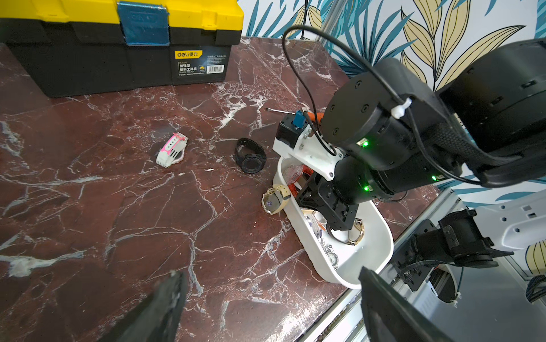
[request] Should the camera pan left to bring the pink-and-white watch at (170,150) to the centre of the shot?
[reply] yes
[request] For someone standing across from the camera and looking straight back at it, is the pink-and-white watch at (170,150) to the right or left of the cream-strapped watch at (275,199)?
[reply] right
